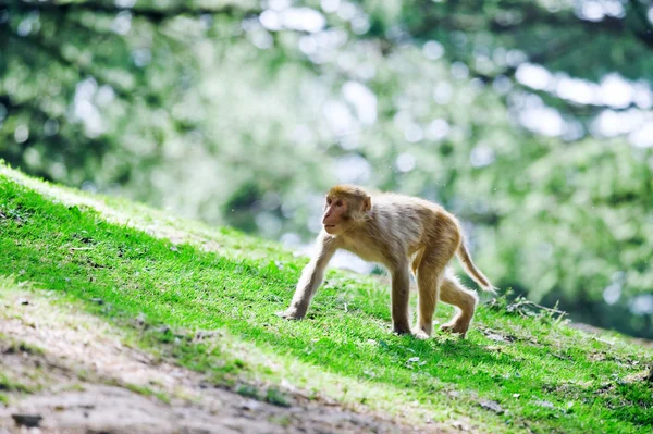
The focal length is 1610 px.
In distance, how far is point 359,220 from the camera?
49.3ft

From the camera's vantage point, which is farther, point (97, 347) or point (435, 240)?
point (435, 240)

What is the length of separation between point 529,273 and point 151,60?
446 inches

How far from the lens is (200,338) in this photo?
1168 centimetres

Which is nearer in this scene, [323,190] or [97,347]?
[97,347]

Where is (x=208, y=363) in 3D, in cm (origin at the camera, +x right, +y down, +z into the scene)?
(-81, 100, 1104)

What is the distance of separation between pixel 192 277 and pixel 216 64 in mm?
23155

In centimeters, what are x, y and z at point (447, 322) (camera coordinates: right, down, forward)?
(127, 111, 1695)

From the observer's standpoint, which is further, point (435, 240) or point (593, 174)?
point (593, 174)

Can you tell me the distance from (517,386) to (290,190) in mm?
36898

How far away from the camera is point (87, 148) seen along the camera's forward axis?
123 ft

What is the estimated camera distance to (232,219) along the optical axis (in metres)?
52.4

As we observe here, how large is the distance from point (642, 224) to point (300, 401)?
1039 inches

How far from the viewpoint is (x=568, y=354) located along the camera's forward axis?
16.7m

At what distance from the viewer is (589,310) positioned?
47406 mm

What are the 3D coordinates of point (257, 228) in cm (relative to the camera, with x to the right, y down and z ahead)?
(-231, 40, 5397)

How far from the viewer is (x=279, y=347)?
12.6m

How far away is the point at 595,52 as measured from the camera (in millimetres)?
41906

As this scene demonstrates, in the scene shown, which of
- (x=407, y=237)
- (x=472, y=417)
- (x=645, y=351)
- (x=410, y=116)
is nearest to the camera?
(x=472, y=417)

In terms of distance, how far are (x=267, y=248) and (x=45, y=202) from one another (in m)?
4.89

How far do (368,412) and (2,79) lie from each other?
80.5 ft

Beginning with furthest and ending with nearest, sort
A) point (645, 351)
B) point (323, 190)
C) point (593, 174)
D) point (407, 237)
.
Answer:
point (323, 190) → point (593, 174) → point (645, 351) → point (407, 237)

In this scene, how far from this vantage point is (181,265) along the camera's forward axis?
1634 centimetres
